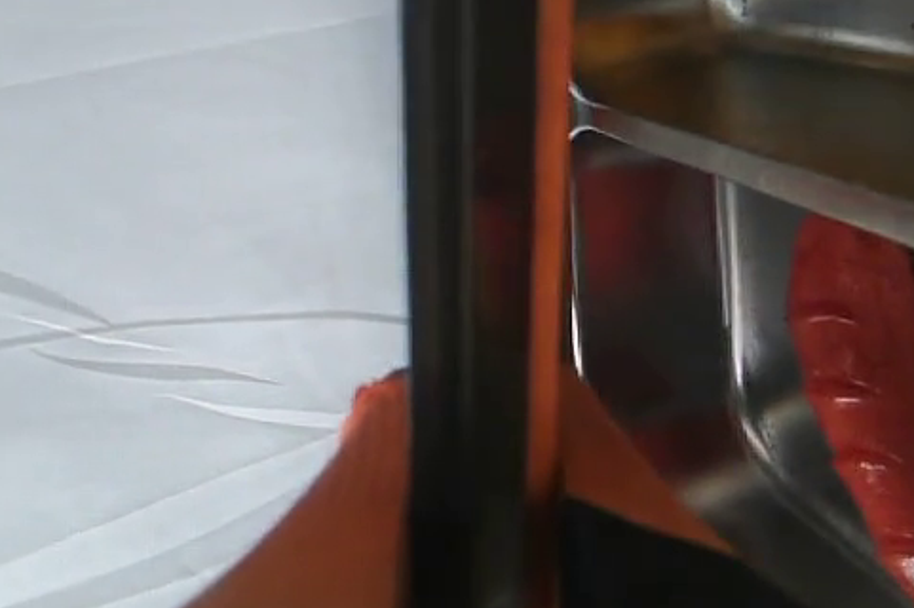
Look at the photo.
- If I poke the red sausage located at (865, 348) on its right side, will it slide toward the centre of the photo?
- yes
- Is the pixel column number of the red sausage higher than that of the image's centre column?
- yes
